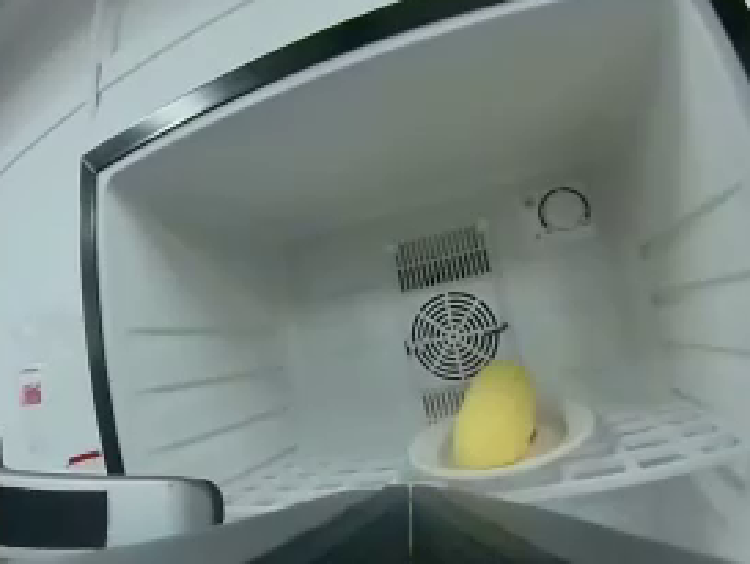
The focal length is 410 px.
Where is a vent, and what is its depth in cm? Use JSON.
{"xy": [454, 257], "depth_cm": 38.6}
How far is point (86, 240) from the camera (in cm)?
23.4
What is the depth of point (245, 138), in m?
0.236
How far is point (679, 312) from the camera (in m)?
0.266
